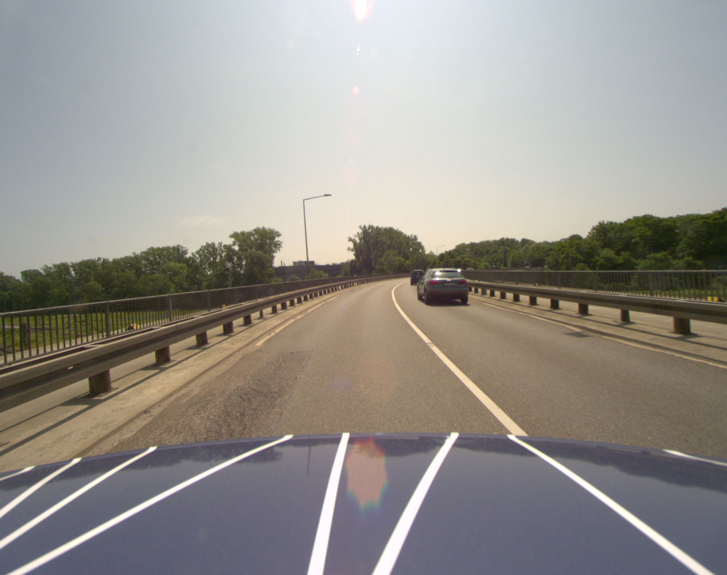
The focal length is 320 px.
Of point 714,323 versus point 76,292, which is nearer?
point 714,323

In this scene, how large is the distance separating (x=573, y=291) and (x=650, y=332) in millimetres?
6669

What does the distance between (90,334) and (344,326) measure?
623cm

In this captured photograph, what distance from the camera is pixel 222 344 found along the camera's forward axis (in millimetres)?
7245

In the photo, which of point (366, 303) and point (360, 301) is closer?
point (366, 303)

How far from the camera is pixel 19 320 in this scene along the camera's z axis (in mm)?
5382

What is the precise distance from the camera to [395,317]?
11.8 metres

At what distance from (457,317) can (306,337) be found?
5880mm

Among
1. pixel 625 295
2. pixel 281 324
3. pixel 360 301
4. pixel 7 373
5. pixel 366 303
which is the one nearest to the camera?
pixel 7 373

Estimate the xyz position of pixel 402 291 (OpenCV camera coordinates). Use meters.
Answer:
(3.09, 0.32, 26.28)

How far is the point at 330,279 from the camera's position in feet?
115

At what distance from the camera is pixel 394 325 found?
1014cm

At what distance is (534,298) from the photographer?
11.0 metres

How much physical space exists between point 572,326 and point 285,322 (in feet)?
27.1

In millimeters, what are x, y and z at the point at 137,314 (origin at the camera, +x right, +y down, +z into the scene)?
(-6149, 736, 8465)

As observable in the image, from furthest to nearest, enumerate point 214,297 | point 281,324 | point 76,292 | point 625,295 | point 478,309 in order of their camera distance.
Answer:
point 76,292 → point 478,309 → point 214,297 → point 625,295 → point 281,324

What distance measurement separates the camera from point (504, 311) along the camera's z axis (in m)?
12.5

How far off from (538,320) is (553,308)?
0.70 m

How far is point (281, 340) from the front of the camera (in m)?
7.85

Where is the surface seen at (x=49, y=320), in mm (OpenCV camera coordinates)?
(-6059, 641, 5908)

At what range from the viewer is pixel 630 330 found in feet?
24.9

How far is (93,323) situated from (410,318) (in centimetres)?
899

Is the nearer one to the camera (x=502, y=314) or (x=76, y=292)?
(x=502, y=314)
